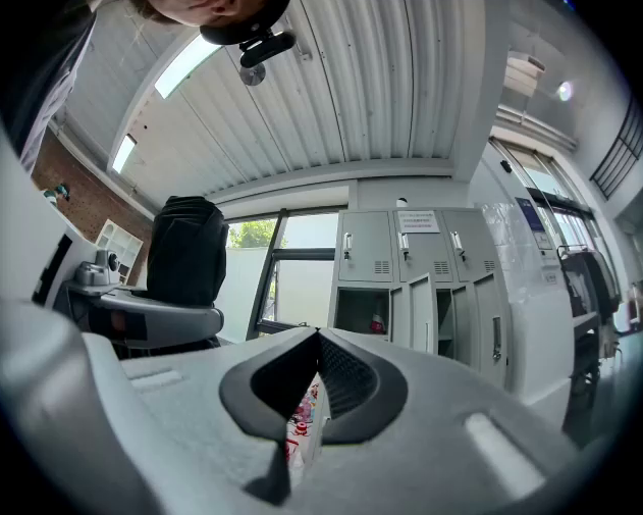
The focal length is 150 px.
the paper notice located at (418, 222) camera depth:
75 cm
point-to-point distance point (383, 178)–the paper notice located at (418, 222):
106 cm
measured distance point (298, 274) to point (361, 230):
111 cm
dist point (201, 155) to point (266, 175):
100 cm
